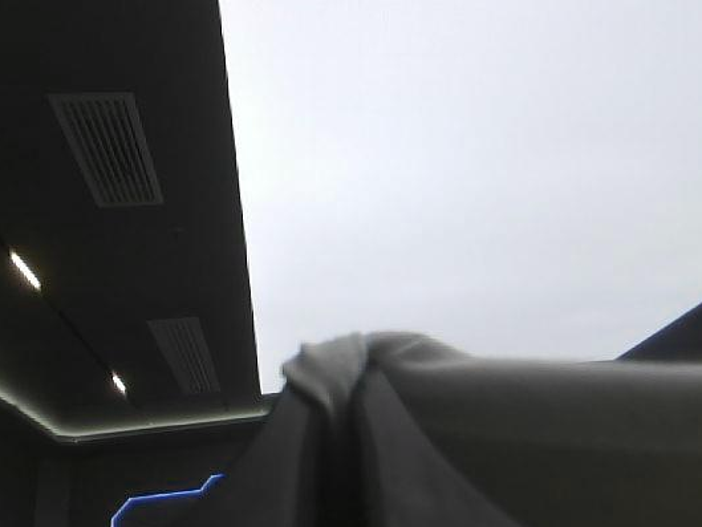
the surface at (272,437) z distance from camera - 0.089m
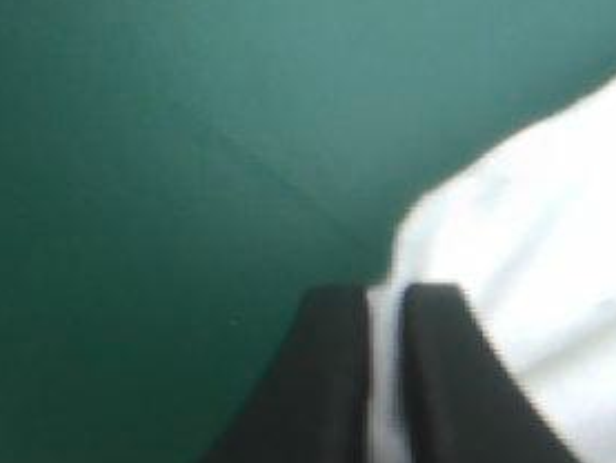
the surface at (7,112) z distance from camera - 0.288m
